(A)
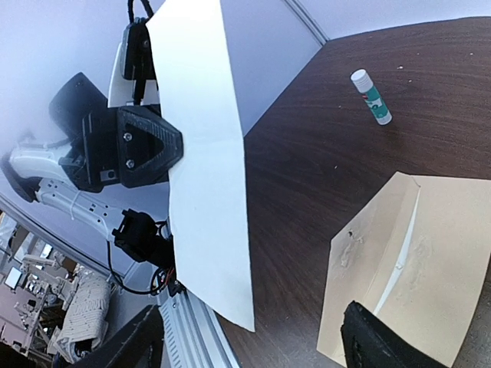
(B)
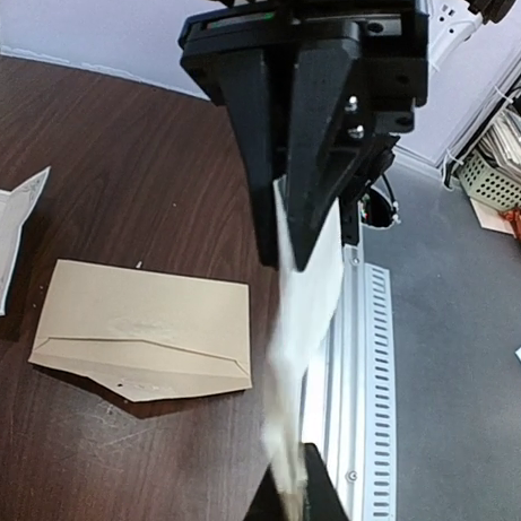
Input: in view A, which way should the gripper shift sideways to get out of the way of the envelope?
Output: left
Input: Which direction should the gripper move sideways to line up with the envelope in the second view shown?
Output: left
